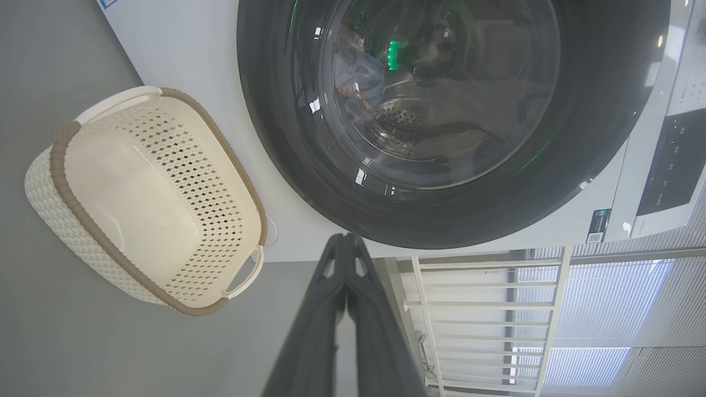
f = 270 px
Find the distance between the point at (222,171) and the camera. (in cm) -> ~45 cm
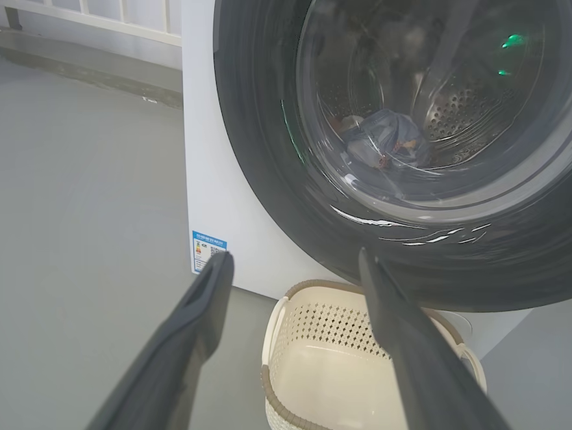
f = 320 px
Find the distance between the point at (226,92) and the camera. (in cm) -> ~37 cm
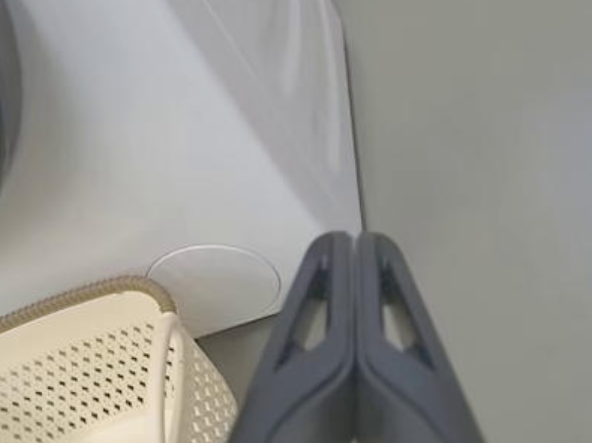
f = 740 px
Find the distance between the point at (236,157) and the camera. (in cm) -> ~48 cm
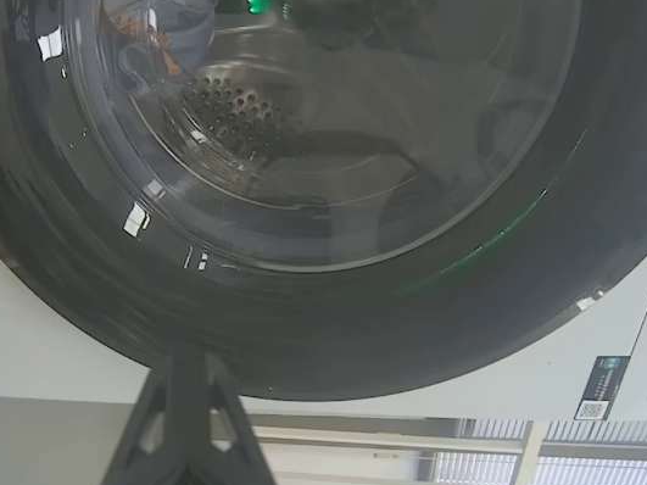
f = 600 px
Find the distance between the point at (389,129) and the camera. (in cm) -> ~39 cm
